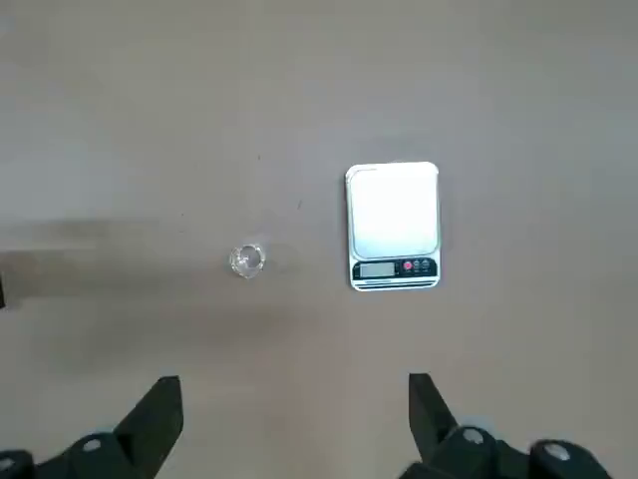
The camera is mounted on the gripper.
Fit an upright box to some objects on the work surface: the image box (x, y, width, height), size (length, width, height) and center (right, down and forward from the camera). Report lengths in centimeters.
- silver digital scale: [346, 162, 95, 129], [20.1, 14.5, 3.1], [11.9, -1.9, 62.1] cm

